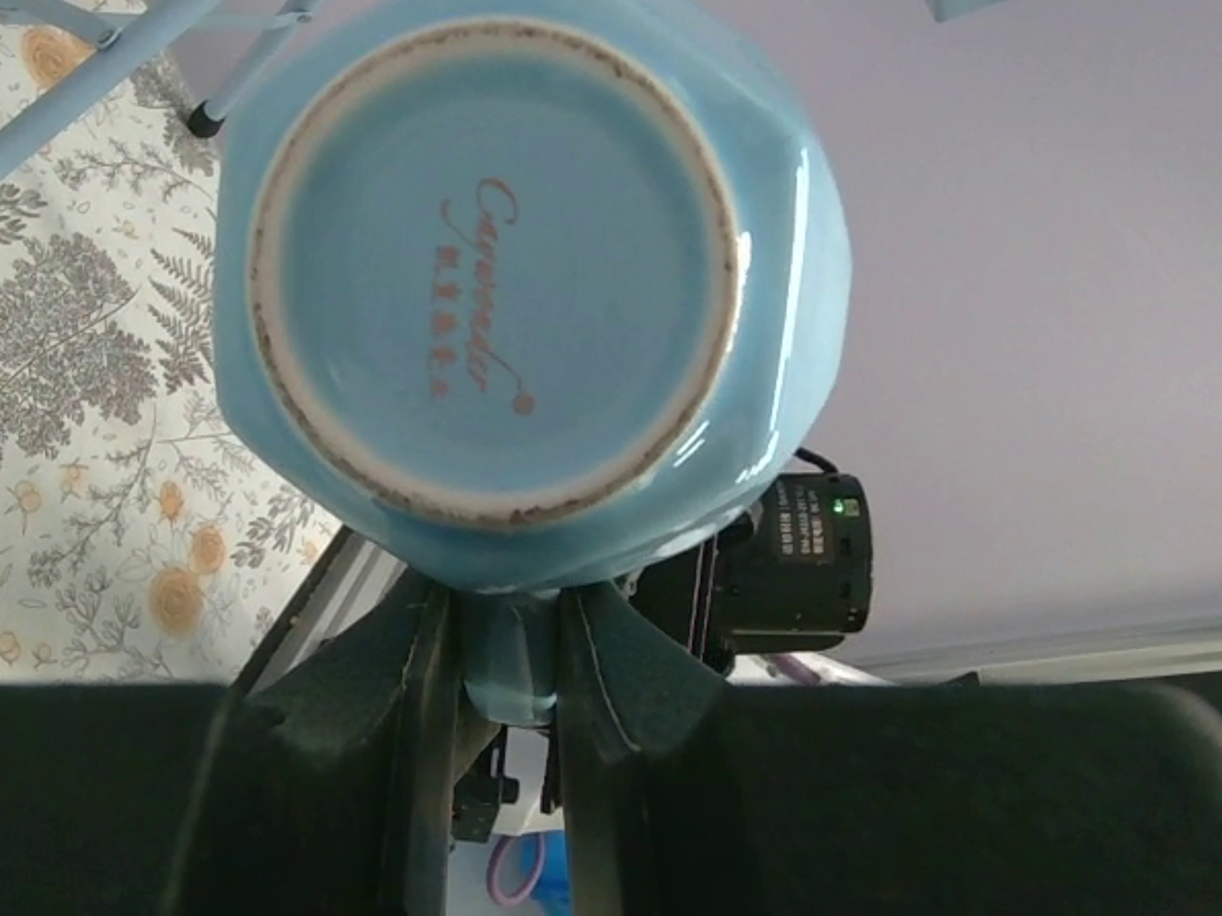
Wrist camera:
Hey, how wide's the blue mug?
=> 6.3 centimeters
